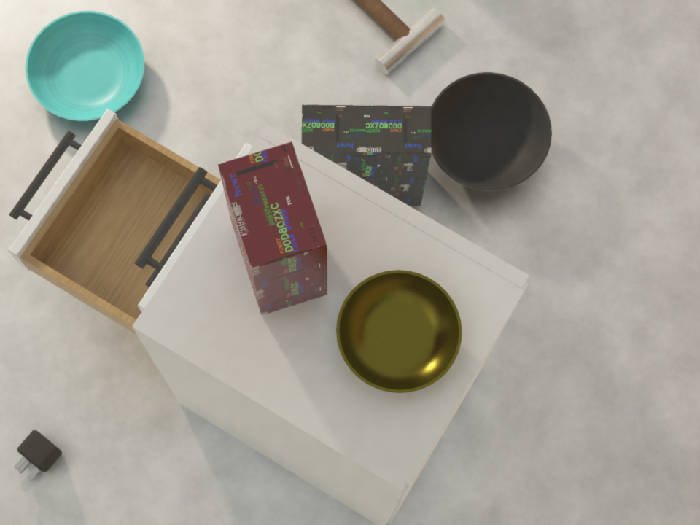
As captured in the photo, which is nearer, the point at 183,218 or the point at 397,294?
the point at 397,294

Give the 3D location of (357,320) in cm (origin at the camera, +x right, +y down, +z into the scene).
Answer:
(0.7, 5.6, 135.3)

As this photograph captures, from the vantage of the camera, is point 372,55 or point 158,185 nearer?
point 158,185

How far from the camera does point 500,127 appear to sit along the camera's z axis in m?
1.888

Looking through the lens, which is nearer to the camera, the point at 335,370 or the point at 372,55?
the point at 335,370

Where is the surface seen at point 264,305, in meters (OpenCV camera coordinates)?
(-0.081, 0.041, 1.326)

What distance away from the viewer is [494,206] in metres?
1.863

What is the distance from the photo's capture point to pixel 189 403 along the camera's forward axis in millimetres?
1714

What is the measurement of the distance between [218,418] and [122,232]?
250 mm

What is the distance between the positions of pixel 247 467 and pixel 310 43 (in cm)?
58.7

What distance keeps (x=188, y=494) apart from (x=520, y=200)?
583 mm

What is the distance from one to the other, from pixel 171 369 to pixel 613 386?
2.019ft

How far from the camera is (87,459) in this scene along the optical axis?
5.796 ft

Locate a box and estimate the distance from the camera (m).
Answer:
[275, 227], 1.202 m

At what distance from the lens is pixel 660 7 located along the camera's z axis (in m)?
1.944

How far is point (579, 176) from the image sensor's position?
1.876 meters

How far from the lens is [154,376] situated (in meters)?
1.796

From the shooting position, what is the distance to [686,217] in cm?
186.3
